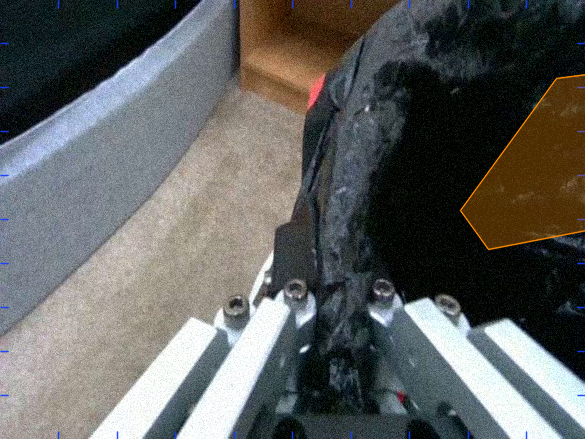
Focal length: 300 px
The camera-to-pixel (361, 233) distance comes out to 0.103 m.
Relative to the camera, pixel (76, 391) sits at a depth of 0.415 m.
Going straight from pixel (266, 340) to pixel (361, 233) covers 0.044 m.
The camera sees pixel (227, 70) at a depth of 0.774 m.
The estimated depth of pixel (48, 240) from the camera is 0.438 m.
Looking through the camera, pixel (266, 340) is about 0.079 m away.
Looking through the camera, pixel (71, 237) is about 0.471 m away.
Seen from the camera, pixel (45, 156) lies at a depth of 0.397 m.
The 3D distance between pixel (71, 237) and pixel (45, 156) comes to 0.115 m.
